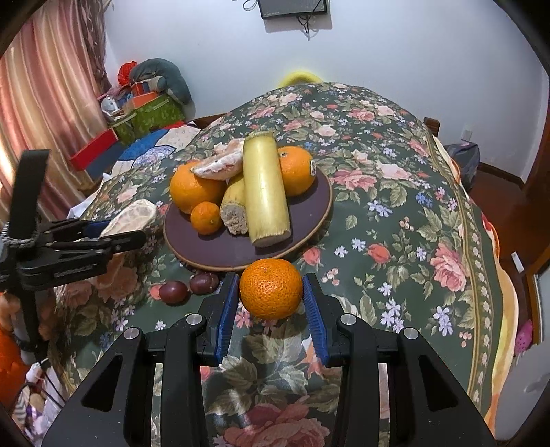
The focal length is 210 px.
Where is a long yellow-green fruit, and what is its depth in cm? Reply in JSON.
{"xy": [268, 218], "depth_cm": 16.9}
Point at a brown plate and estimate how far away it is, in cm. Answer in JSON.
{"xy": [218, 252], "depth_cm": 20.3}
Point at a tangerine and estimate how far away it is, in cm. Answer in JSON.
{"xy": [270, 284], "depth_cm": 10.9}
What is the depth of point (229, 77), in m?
1.228
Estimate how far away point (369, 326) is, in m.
0.070
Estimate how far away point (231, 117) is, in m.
0.575
